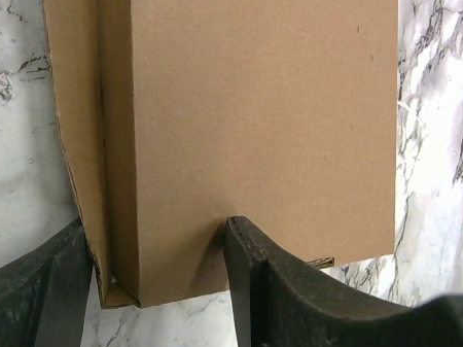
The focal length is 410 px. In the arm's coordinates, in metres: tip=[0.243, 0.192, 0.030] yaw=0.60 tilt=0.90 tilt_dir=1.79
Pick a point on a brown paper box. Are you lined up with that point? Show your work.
Brown paper box: at (224, 89)
Where the gripper would land, going straight down: (159, 223)
Error right in the picture ≈ 0.021 m
Error up in the picture ≈ 0.049 m
Picture right, in the arm's axes = (cos(yaw), sin(yaw)) = (cos(0.60), sin(0.60)) = (0.825, 0.565)
Picture up, in the arm's axes = (-sin(yaw), cos(yaw)) = (-0.565, 0.825)
Move = error right × picture right + error up × picture up = 0.021 × (0.825, 0.565) + 0.049 × (-0.565, 0.825) = (-0.010, 0.052) m
New position = tip + move = (0.243, 0.192) + (-0.010, 0.052) = (0.233, 0.244) m
Length of the move = √((-0.010)² + 0.052²) = 0.053 m
Lined up (within 0.02 m)? 0.053 ≥ 0.02, so no
